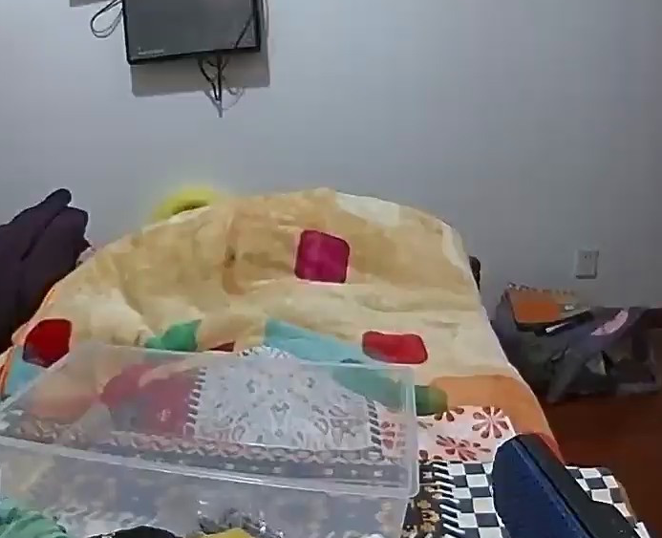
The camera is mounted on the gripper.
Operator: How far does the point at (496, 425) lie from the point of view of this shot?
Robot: 0.6 m
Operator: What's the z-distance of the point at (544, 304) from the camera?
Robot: 1.6 m
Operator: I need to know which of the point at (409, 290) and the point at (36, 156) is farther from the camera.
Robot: The point at (36, 156)
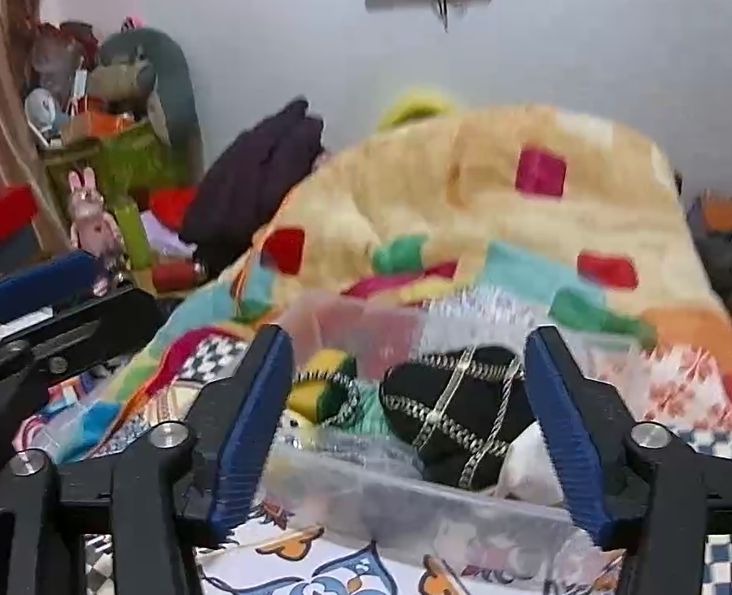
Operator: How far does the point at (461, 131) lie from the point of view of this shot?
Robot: 0.8 m
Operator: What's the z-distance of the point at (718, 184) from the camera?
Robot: 1.4 m
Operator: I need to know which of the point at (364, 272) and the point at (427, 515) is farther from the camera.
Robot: The point at (364, 272)
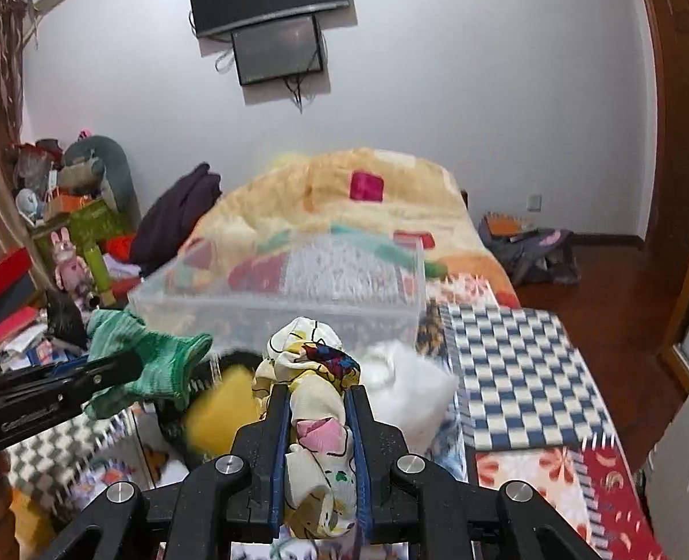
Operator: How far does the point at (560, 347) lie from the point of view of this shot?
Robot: 0.3 m
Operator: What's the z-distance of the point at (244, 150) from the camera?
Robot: 1.6 m
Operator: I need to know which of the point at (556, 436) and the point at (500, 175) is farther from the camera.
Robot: The point at (500, 175)
